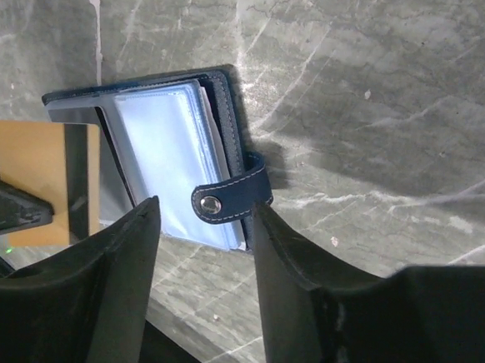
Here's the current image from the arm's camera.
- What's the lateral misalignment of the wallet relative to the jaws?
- 1.7 centimeters left
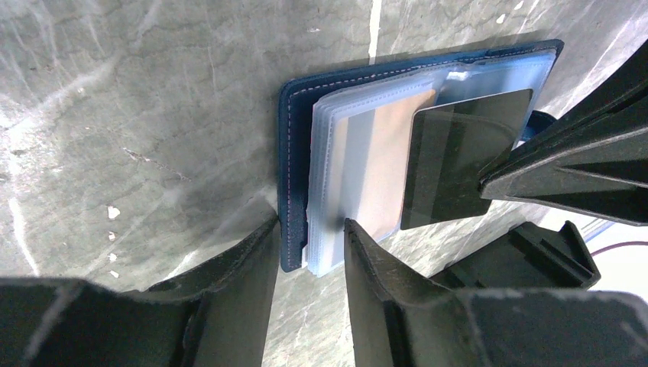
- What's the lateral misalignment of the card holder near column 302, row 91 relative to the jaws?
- 0.1 centimeters left
